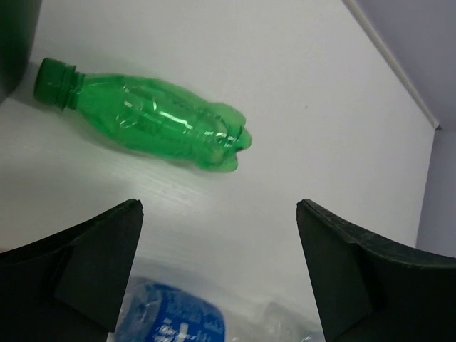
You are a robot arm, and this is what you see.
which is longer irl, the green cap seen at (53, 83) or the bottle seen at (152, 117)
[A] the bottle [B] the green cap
A
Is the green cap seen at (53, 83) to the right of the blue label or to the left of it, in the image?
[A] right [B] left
B
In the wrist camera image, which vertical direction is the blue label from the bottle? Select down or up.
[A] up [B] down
B
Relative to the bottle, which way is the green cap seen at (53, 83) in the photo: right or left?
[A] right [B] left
B
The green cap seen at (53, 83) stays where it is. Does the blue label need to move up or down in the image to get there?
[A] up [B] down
A
